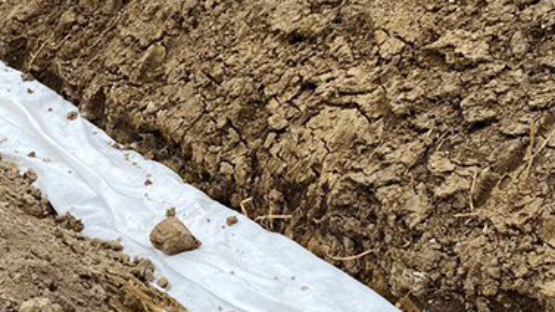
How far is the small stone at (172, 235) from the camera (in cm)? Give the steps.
Edges: (167, 210), (198, 248)
Actual span ≈ 22.5 cm
Span in the image = √((198 - 167)² + (248 - 210)²) = 49 px
Focal length ≈ 880 px
Distance = focal length · actual span / span in the image = 880 · 22.5 / 49 = 404.1 cm
